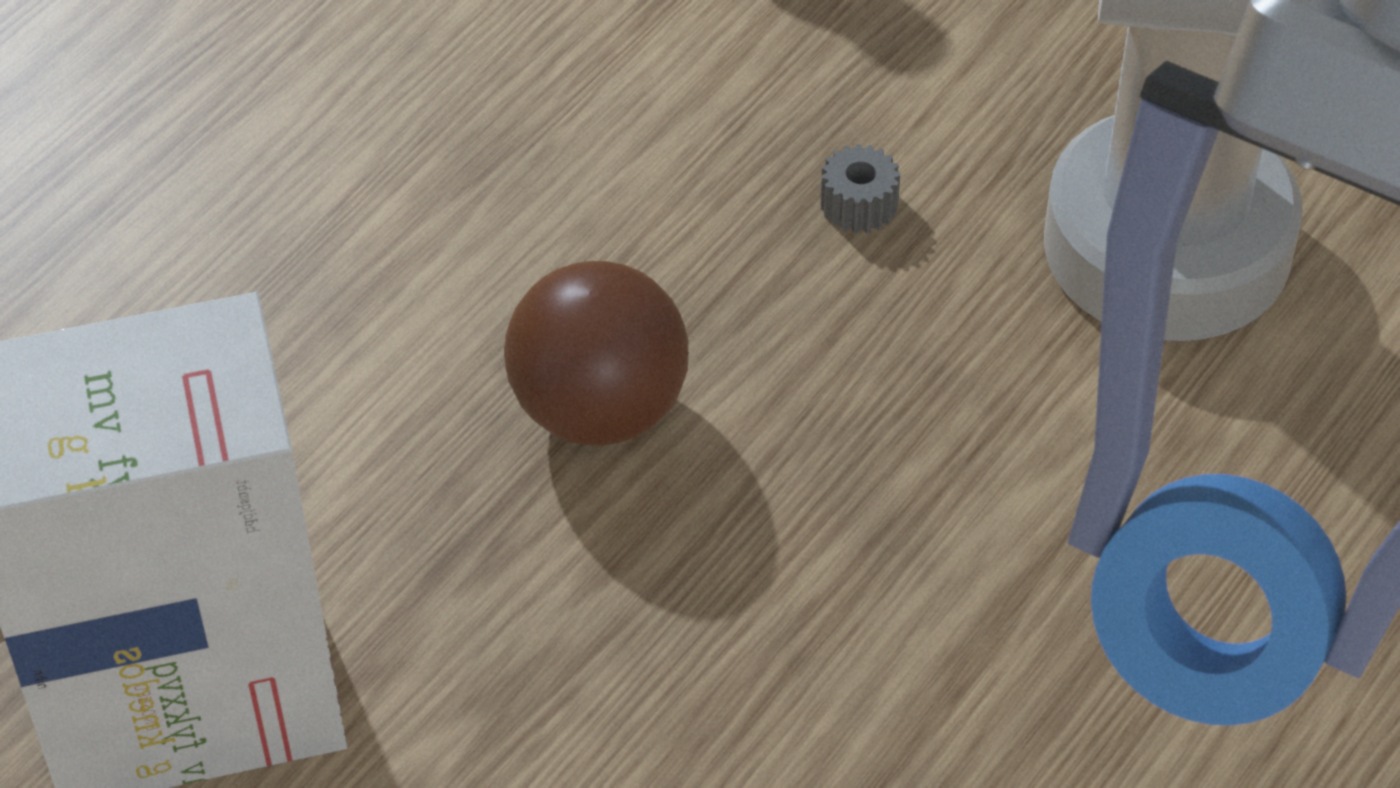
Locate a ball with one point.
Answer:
[596,352]

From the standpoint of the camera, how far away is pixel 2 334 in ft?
3.71

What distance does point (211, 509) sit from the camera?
0.90m

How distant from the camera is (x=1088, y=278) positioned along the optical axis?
1.12m

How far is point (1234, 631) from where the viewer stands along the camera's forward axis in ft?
3.44

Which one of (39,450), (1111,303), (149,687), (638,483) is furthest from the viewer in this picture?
(638,483)

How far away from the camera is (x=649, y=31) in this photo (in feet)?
4.03

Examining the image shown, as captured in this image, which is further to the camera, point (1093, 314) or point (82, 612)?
point (1093, 314)

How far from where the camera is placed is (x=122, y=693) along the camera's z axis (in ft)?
3.15

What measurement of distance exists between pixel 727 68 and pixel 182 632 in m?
0.38

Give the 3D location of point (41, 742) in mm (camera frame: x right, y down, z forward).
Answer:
(-213, 113, 971)

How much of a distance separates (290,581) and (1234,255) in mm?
383

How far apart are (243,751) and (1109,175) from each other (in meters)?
0.38

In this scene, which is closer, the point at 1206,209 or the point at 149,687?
the point at 149,687

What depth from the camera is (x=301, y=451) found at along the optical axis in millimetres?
1098

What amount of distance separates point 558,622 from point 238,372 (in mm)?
193

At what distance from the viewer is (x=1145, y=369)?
72.6 cm

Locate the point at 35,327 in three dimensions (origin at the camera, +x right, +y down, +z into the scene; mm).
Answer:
(-251, -25, 1134)
